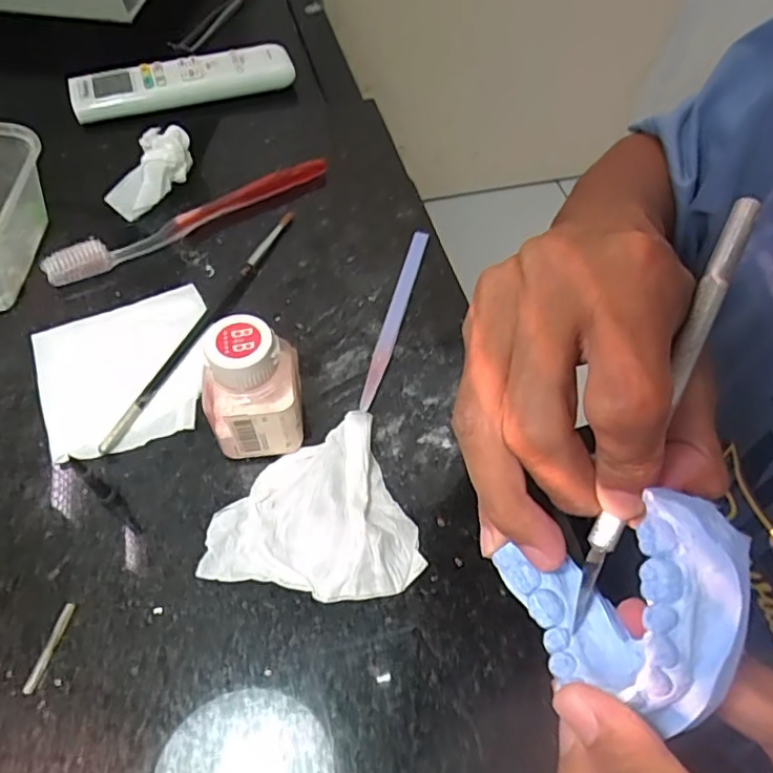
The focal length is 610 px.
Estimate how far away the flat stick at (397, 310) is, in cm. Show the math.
Edge pixels: (423, 232), (363, 411)
Physical size across the line of sight ≈ 11.1 cm
Size in the image = √((423 − 363)² + (411 − 232)²) = 189 px
Distance = focal length × physical size / size in the image = 610 × 11.1 / 189 = 35.8 cm
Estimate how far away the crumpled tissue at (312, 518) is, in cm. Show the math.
Edge pixels: (197, 564), (427, 564)
Physical size across the line of sight ≈ 10.5 cm
Size in the image = 427 − 197 = 230 px
Distance = focal length × physical size / size in the image = 610 × 10.5 / 230 = 27.8 cm
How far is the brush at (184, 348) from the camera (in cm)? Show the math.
Edge pixels: (293, 215), (102, 454)
Physical size across the line of sight ≈ 17.5 cm
Size in the image = √((293 − 102)² + (454 − 215)²) = 306 px
Distance = focal length × physical size / size in the image = 610 × 17.5 / 306 = 34.9 cm
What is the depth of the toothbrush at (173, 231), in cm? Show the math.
Edge pixels: (45, 274), (325, 173)
Physical size across the line of sight ≈ 19.4 cm
Size in the image = √((325 − 45)² + (274 − 173)²) = 298 px
Distance = focal length × physical size / size in the image = 610 × 19.4 / 298 = 39.7 cm
